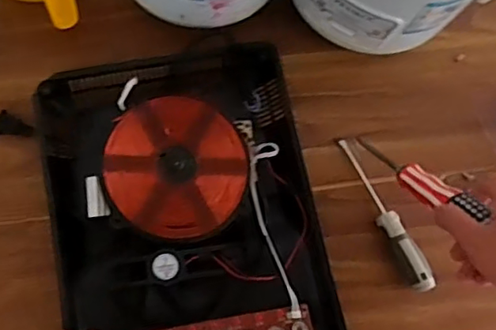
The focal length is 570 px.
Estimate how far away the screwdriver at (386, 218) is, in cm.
62.5
